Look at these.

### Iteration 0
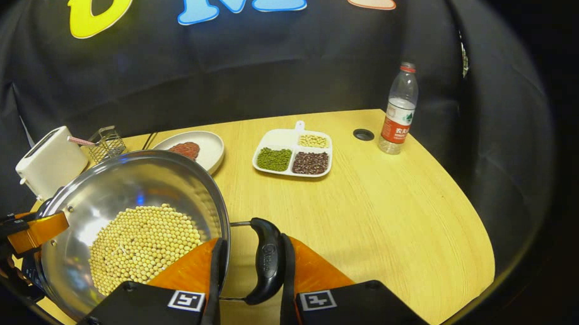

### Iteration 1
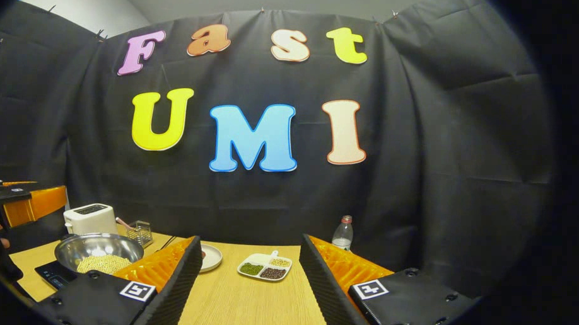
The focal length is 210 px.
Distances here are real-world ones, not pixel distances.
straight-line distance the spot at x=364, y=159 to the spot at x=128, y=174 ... 108 centimeters
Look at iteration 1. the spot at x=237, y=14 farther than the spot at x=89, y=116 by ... 21 centimeters
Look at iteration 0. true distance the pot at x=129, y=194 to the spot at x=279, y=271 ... 24 centimeters
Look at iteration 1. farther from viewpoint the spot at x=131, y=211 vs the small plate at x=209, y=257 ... the spot at x=131, y=211
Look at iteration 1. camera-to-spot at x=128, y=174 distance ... 73 centimeters
